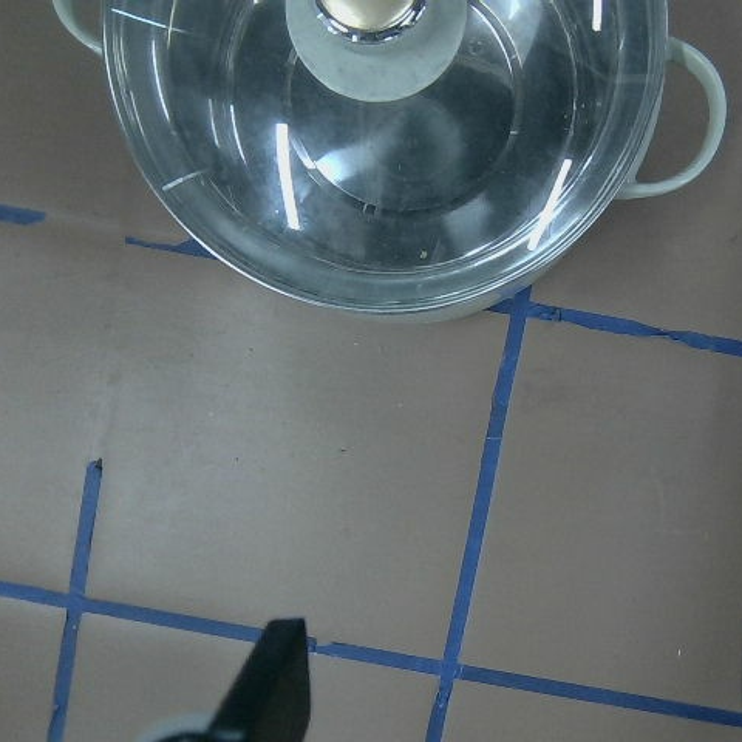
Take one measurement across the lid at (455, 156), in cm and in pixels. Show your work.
True size ≈ 21.7 cm
Edge pixels: (135, 156), (633, 156)
Size in pixels = 633 - 135 = 498 px
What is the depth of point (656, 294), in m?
0.451
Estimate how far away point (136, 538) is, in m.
0.460
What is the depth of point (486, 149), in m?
0.409
